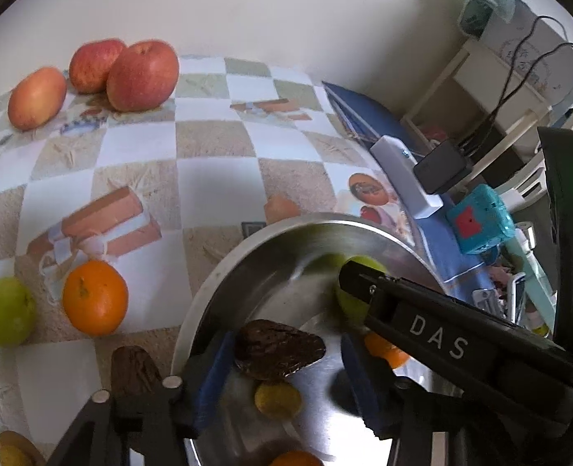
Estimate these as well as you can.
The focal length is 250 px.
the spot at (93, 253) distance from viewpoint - 125 mm
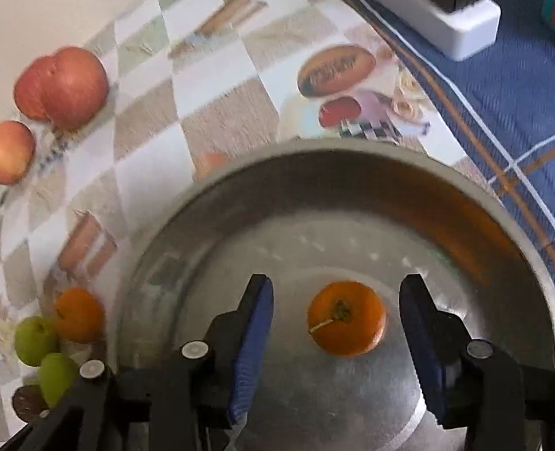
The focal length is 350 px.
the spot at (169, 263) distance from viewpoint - 200 mm
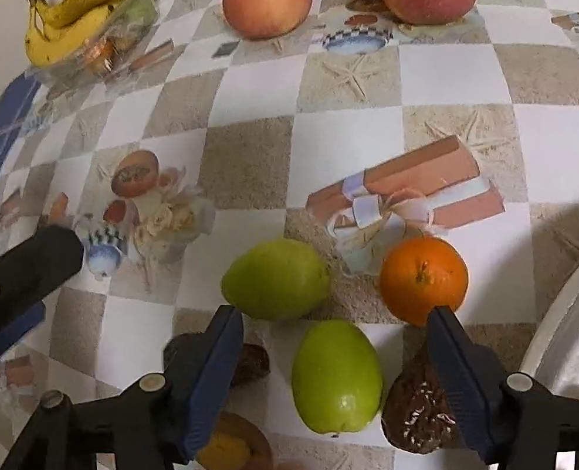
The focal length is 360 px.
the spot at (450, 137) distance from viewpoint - 177 mm
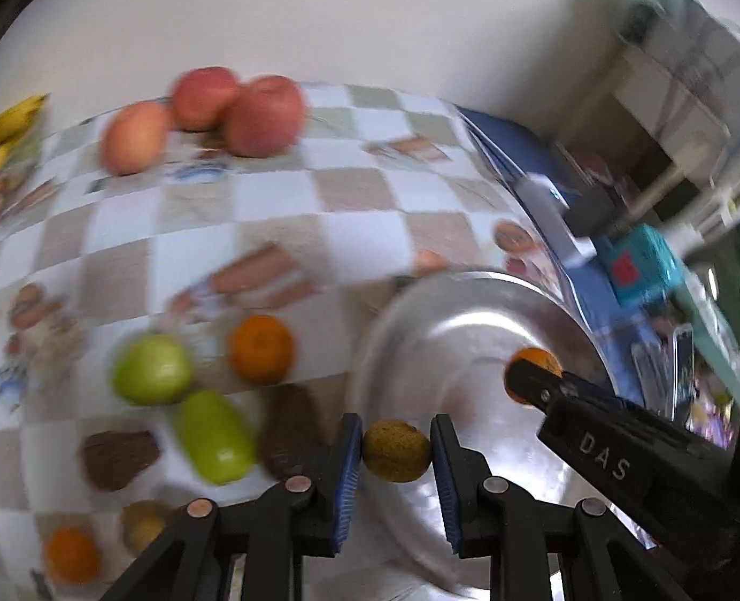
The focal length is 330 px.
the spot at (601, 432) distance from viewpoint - 68 mm
